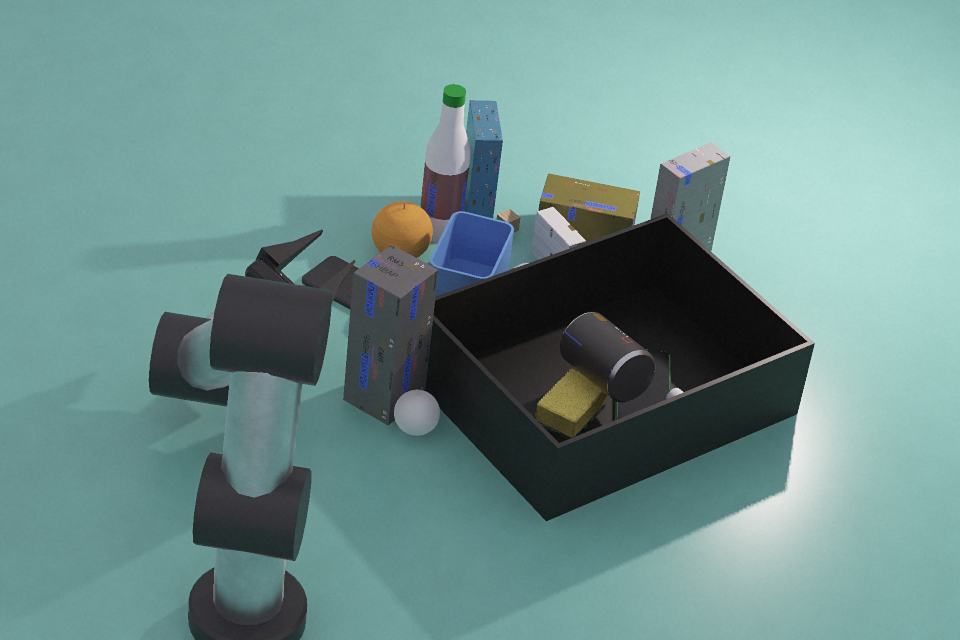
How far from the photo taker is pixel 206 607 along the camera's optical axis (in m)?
2.62

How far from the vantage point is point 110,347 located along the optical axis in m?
2.99

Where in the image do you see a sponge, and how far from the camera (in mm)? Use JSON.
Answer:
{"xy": [570, 405], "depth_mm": 2934}

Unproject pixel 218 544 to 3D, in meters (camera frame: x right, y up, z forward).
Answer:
(-0.279, -0.240, 2.518)

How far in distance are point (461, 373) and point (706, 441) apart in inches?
12.56

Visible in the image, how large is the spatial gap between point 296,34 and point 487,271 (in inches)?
24.40

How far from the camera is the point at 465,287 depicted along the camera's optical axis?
2.96 m

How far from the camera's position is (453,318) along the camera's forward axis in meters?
2.98

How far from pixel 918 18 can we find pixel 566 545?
1.39m

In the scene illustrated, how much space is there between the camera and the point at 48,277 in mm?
3086

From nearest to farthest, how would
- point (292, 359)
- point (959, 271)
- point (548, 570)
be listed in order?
point (292, 359)
point (548, 570)
point (959, 271)

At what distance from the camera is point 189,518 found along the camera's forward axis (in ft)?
9.09

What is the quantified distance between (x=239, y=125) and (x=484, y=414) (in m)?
0.74

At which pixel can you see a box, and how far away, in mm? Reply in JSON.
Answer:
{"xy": [693, 190], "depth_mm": 3136}

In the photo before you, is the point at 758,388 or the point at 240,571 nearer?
the point at 240,571

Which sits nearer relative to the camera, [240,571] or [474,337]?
[240,571]

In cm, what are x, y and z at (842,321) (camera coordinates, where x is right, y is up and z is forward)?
(48.8, -0.2, 317.7)

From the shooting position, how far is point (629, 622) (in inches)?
106.76

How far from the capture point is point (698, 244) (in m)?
3.08
